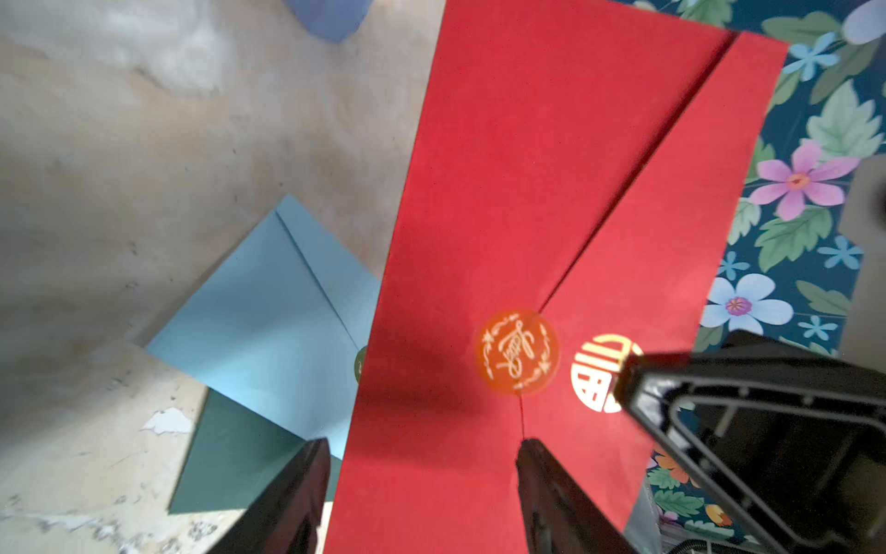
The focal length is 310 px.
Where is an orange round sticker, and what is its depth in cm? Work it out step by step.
Position in the image: (517, 352)
Edge pixels: (518, 310), (518, 393)
Size in pixels = 393 − 310 = 83 px
True size ≈ 3.0 cm
Depth = focal length × true size / size in pixels = 310 × 3.0 / 83 = 11.2 cm
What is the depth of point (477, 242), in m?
0.110
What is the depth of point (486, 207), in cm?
10.8
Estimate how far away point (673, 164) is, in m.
0.106
